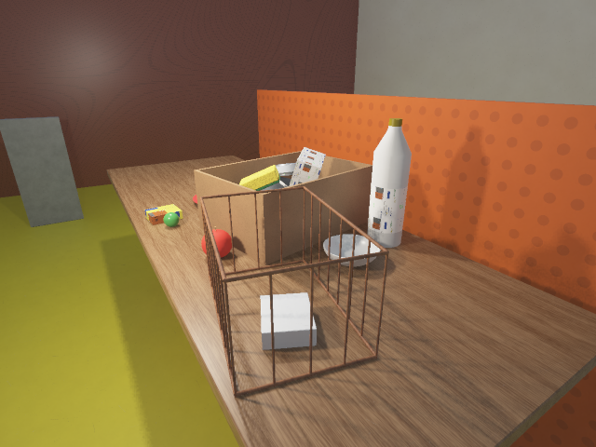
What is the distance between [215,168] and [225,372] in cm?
61.0

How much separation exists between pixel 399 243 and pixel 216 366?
1.841ft

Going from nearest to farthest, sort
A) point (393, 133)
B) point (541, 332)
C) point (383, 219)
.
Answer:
point (541, 332)
point (393, 133)
point (383, 219)

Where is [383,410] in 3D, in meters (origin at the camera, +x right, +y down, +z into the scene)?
(0.110, 0.241, 0.451)

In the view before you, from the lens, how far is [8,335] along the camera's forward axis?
1.500m

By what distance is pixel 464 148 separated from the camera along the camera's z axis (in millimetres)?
974

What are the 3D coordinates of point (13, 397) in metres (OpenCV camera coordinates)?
(-0.983, 0.600, 1.209)

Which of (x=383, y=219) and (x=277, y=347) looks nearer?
(x=277, y=347)

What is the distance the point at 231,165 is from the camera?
1.011m

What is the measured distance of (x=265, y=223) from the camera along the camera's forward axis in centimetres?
76.9

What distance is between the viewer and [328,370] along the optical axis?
0.508 meters

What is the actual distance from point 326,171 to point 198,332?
69.0 centimetres

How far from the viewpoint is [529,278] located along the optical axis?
2.934 ft

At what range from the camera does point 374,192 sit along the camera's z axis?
0.858 m

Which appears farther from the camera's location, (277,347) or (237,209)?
(237,209)

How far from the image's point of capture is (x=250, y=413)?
1.465 ft

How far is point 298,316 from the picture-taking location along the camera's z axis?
1.894ft

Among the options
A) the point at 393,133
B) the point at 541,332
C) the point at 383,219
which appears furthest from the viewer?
the point at 383,219

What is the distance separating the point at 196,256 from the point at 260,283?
0.207 metres

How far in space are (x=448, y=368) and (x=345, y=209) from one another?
0.516 metres

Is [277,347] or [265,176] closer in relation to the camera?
[277,347]

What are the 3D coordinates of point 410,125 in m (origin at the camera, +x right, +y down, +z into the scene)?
(0.357, -0.313, 1.113)

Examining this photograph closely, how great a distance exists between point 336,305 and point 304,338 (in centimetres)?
12.2
